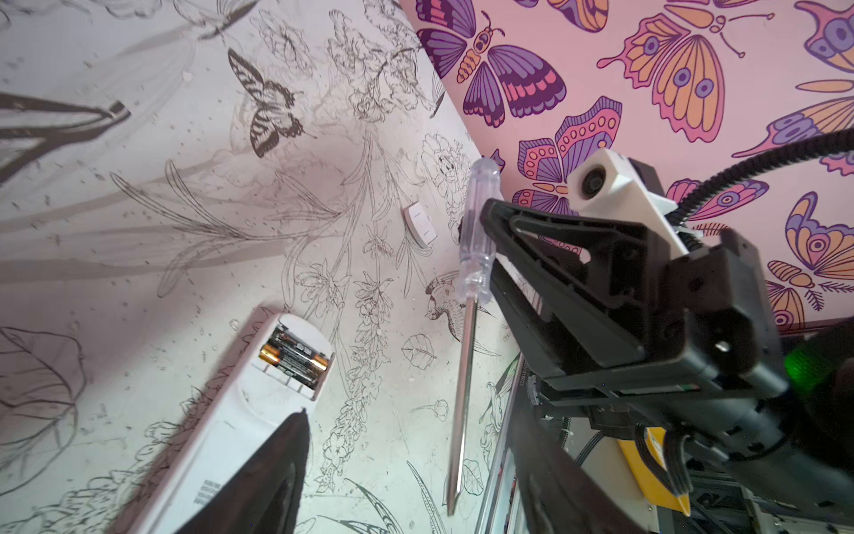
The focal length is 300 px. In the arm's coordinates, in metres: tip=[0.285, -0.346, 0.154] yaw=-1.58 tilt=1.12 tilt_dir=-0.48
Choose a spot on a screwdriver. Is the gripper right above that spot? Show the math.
Screwdriver: at (476, 240)
Going straight down, the gripper lands at: (259, 430)
Offset right in the image ≈ 0.032 m
Offset up in the image ≈ 0.073 m
Image right, in the arm's axes = (cos(yaw), sin(yaw)) = (cos(-1.58), sin(-1.58)) = (-0.009, -1.000)
Image up, in the arm's axes = (-sin(yaw), cos(yaw)) = (1.000, -0.009)
Move = offset right × image right + offset up × image up = 0.032 × (-0.009, -1.000) + 0.073 × (1.000, -0.009) = (0.073, -0.033) m
Target = tip + move = (0.285, -0.346) + (0.073, -0.033) = (0.358, -0.379) m
Length of the move = √(0.073² + (-0.033)²) = 0.080 m
Lined up (within 0.02 m)? 0.080 ≥ 0.02, so no
